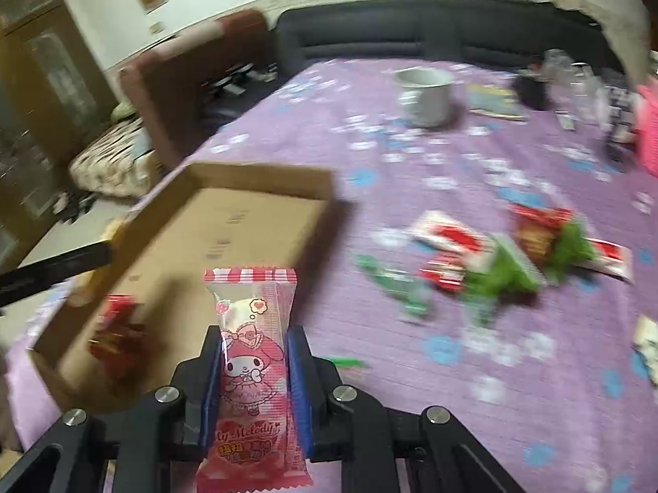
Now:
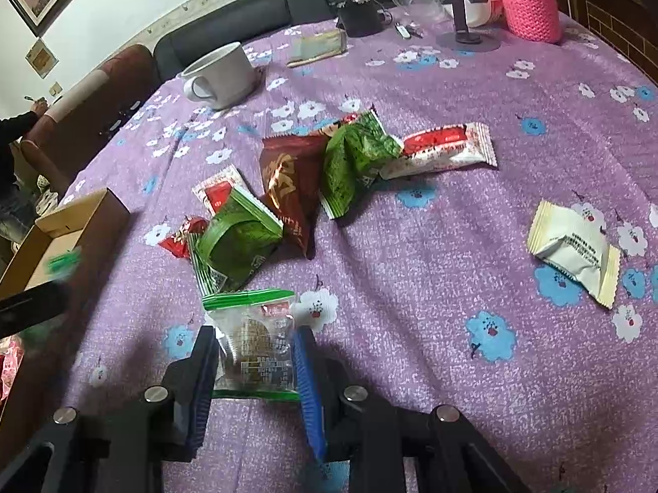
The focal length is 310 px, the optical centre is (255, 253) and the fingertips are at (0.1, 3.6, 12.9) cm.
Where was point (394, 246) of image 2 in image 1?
[579, 316]
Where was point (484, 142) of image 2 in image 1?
[625, 263]
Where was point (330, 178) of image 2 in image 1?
[557, 256]
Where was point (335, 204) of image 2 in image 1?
[551, 273]
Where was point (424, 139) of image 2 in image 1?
[598, 247]
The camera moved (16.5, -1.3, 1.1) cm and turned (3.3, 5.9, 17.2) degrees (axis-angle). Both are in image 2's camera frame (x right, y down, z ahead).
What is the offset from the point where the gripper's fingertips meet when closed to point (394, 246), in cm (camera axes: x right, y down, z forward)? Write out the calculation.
Same point in image 1: (579, 316)
Lens distortion: too large to triangulate
Estimated depth ~ 14.2 cm
Right of the camera ~ 6.8 cm
Down from the camera ~ -0.4 cm
From the fingertips = (right, down, depth) - fingertips = (6.8, -0.4, 14.2) - (0.1, 3.6, 12.9) = (6.7, -4.0, 1.3) cm
Between the fingers? no
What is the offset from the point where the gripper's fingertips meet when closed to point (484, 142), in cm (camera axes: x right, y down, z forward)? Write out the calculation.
Same point in image 1: (625, 263)
Lens distortion: too large to triangulate
Estimated depth ~ 13.3 cm
Right of the camera ~ 13.1 cm
Down from the camera ~ -6.4 cm
From the fingertips = (right, down, depth) - fingertips = (13.1, -6.4, 13.3) - (0.1, 3.6, 12.9) = (13.0, -10.0, 0.4) cm
Between the fingers? no
